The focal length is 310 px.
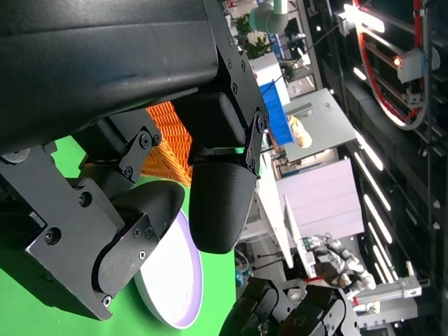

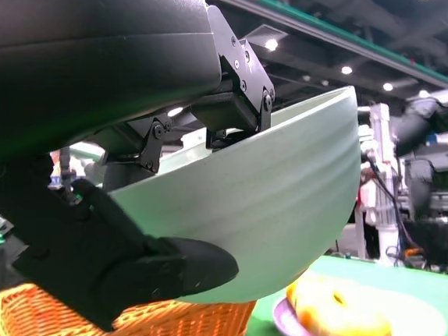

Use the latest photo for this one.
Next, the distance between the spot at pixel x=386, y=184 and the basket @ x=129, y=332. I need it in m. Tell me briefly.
approx 2.589 m
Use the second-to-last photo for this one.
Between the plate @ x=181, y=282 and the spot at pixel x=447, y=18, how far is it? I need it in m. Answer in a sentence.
I get 3.809 m.
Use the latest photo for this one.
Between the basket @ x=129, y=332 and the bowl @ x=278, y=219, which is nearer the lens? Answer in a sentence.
The bowl sits closer.
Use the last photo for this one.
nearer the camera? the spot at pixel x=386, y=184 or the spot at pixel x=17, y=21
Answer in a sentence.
The spot at pixel x=17, y=21 is closer.
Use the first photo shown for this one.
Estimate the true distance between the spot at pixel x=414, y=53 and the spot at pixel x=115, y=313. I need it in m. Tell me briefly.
Close to 4.013 m.
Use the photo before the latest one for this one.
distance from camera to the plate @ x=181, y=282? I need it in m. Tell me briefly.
Estimated at 0.519 m.
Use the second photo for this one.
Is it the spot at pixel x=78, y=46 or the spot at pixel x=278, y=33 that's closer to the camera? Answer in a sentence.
The closer one is the spot at pixel x=78, y=46.
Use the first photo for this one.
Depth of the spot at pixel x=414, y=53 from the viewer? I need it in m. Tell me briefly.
Maybe 3.360 m.
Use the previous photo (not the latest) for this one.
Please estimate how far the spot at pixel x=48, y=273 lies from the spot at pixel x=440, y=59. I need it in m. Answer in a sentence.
It comes to 4.149 m.
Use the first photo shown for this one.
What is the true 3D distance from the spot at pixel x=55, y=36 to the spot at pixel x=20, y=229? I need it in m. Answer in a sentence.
I'd say 0.051 m.
